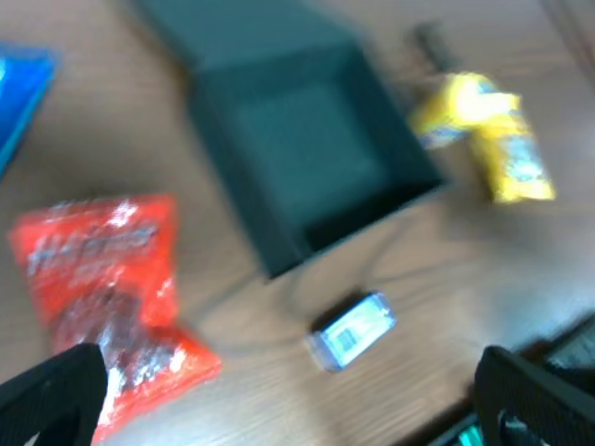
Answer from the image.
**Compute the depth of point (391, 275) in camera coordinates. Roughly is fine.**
439 mm

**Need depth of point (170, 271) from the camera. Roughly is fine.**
339 mm

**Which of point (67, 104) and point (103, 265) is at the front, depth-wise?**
point (103, 265)

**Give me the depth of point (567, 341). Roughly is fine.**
495 mm

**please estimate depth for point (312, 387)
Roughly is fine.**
361 mm

